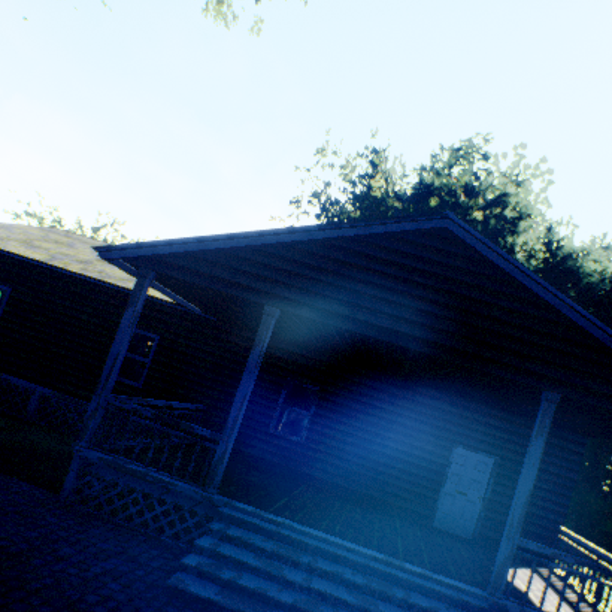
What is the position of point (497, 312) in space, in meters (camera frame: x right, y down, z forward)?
(3.28, 0.13, 7.92)

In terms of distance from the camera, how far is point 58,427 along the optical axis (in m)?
14.8

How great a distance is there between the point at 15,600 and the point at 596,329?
8.47 metres

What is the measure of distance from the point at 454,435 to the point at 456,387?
2098 mm

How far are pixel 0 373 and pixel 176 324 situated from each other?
546cm

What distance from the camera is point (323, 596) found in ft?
23.8

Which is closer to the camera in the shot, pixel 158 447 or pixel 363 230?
pixel 363 230

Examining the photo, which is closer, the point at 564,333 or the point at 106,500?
the point at 564,333

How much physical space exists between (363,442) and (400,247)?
621 cm

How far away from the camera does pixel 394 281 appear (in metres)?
8.37

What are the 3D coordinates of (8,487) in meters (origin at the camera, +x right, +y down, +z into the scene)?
(-5.24, 3.25, 8.57)

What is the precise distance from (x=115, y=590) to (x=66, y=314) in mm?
10669

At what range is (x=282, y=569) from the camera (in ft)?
22.3

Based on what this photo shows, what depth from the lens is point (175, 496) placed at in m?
8.18

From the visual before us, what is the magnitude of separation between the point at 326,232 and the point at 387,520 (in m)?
6.96

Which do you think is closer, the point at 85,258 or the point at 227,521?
the point at 227,521

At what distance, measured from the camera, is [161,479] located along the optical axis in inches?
318

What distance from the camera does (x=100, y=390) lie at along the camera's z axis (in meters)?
8.81

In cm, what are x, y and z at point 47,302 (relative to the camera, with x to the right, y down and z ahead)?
(-771, -1, 1521)

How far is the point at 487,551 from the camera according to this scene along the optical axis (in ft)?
34.7

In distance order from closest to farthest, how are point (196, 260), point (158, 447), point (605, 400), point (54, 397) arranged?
1. point (605, 400)
2. point (196, 260)
3. point (158, 447)
4. point (54, 397)

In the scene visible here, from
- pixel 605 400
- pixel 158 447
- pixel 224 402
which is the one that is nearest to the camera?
pixel 605 400

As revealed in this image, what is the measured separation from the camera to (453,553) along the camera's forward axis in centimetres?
935
